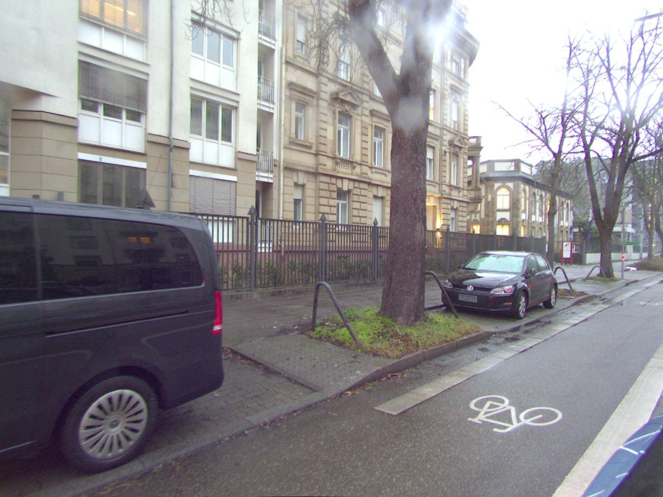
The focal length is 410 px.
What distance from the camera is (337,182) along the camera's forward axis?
68.1ft

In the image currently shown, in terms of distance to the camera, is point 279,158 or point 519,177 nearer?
point 279,158

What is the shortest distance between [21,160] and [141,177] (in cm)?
340

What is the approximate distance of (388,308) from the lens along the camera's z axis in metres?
7.17

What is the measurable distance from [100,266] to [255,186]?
48.3ft

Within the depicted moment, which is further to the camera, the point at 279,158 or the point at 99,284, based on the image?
the point at 279,158

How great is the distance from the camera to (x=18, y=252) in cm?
240

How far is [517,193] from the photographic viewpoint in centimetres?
4086

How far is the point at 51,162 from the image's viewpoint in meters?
11.5

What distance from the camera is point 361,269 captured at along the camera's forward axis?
13.3 metres

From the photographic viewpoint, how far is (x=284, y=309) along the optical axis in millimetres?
8546

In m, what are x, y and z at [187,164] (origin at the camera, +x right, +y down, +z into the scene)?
(-5.30, -2.97, 14.80)

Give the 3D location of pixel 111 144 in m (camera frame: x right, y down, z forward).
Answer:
(-7.20, -3.27, 12.98)

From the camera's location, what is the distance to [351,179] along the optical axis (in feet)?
70.6

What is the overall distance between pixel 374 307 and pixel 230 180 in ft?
33.0

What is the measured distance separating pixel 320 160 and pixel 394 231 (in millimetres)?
13517

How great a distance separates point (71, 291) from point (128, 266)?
16.2 inches

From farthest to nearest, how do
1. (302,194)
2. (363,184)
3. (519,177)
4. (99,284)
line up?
(519,177)
(363,184)
(302,194)
(99,284)

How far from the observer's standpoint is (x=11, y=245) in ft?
7.75

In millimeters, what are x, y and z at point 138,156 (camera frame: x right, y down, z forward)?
(-6517, -3000, 13458)

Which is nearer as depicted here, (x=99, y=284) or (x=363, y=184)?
(x=99, y=284)

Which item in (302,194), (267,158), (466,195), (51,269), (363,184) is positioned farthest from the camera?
(466,195)

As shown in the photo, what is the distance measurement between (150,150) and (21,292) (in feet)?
41.6
